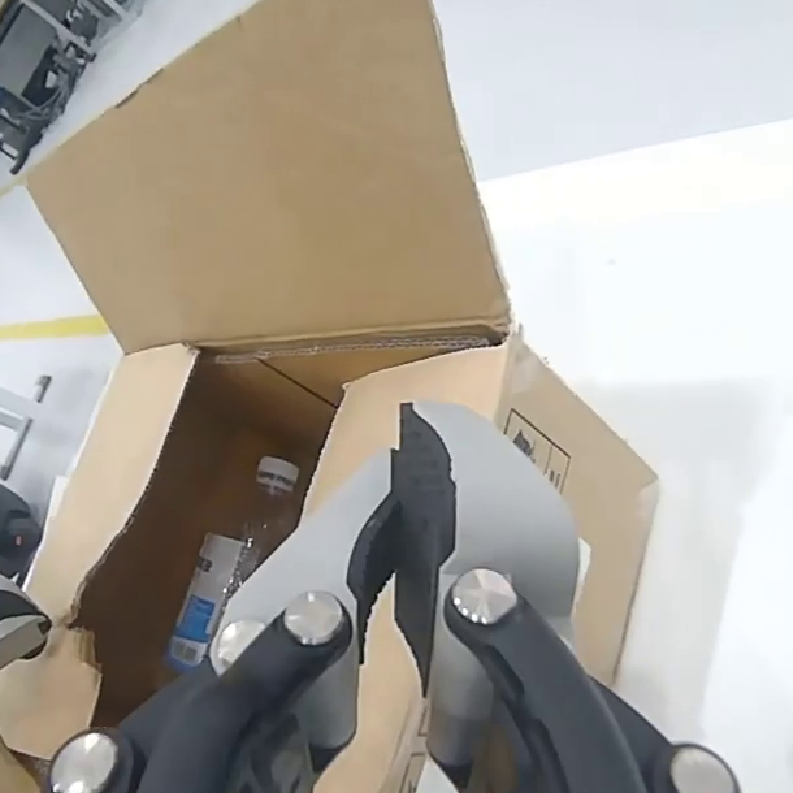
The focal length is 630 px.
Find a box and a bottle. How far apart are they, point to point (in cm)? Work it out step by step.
Box: pixel (271, 221), depth ≈ 25.0 cm
Bottle: pixel (225, 560), depth ≈ 43.2 cm
Difference in the image plane ≈ 18.5 cm
Depth difference = 43.2 − 25.0 = 18.2 cm
Distance = √(difference in the image plane² + depth difference²) = √(18.5² + 18.2²) = 26.0 cm
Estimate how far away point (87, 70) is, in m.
4.319
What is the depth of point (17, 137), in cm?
449.5
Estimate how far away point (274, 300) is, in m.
0.282
